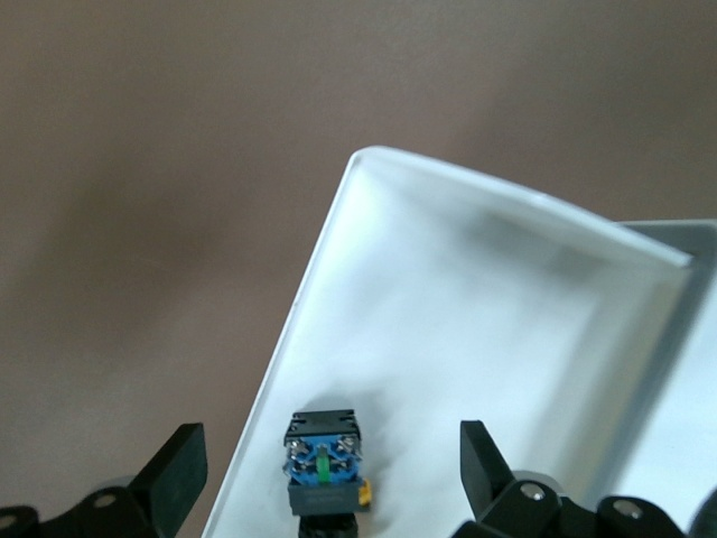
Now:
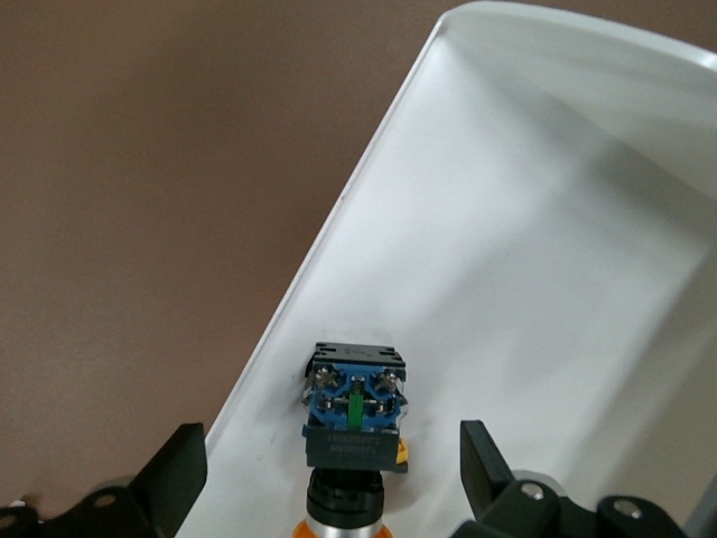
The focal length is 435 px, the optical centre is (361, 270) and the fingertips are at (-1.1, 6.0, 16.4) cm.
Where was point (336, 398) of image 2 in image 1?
[307, 462]
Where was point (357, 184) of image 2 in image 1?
[307, 290]
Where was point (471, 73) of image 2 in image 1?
[386, 188]
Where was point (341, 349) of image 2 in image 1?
[309, 419]
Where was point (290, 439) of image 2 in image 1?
[281, 493]
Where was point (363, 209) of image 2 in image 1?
[314, 307]
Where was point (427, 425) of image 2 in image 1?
[387, 467]
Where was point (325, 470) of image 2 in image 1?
[308, 516]
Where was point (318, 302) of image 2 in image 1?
[290, 382]
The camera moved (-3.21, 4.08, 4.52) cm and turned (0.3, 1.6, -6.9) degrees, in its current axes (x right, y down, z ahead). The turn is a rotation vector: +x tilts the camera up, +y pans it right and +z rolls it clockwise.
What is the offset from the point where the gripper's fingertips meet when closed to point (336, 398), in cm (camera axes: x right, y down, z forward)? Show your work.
In image 1: (307, 462)
Lens distortion: small
Corrected for the turn = (307, 462) rotated by (-0.3, -1.6, 6.9) degrees = (271, 457)
Parallax in x = 271 - 336 = -65 px
Pixels from centre = 271 - 361 = -90 px
Depth = (focal length × move right - pixels from centre × move ahead) / parallax = (435 × (-3.21) - (-90) × 4.52) / (-65) = (-1396.35 - (-406.8)) / (-65) = -989.55 / (-65) = 15.2 cm
Right of the camera = (x - centre x) × depth / focal length = (336 - 361) × 15.2 / 435 = -0.9 cm
Down from the camera = (y - centre y) × depth / focal length = (398 - 270) × 15.2 / 435 = 4.5 cm
From the fingertips = (right, down, depth) - fingertips = (-0.9, 4.5, 15.2) - (-1.1, 6.0, 16.4) = (0.2, -1.5, -1.2) cm
Is that point where the fingertips would close? maybe
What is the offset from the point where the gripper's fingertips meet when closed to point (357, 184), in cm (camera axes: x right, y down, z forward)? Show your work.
In image 1: (307, 290)
Lens distortion: small
Corrected for the turn = (307, 290) rotated by (-0.3, -1.6, 6.9) degrees = (292, 285)
Parallax in y = 285 - 184 = 101 px
Pixels from centre = 285 - 270 = 15 px
Depth = (focal length × move down - pixels from centre × move ahead) / parallax = (435 × 4.08 - 15 × 4.52) / 101 = (1774.8 - 67.8) / 101 = 1707 / 101 = 16.9 cm
Right of the camera = (x - centre x) × depth / focal length = (357 - 361) × 16.9 / 435 = -0.2 cm
Down from the camera = (y - centre y) × depth / focal length = (184 - 270) × 16.9 / 435 = -3.3 cm
From the fingertips = (right, down, depth) - fingertips = (-0.2, -3.3, 16.9) - (-1.1, 6.0, 16.4) = (0.9, -9.3, 0.5) cm
Is that point where the fingertips would close? no
